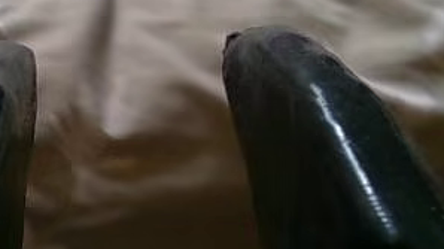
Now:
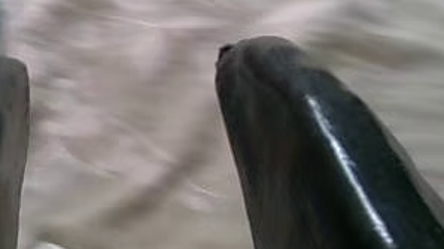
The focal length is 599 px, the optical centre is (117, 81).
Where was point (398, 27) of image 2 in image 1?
out of view
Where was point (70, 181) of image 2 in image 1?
out of view
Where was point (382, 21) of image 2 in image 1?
out of view
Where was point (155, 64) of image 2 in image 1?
out of view
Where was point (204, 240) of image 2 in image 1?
out of view
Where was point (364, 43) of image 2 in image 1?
out of view
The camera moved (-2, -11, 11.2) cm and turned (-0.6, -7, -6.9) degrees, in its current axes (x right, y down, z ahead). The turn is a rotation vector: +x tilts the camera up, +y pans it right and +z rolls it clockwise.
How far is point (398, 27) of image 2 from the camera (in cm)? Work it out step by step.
In image 1: out of view, so can't triangulate
Estimated depth ~ 29.2 cm
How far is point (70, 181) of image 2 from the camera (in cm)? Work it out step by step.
In image 1: out of view, so can't triangulate
Estimated depth ~ 22.9 cm
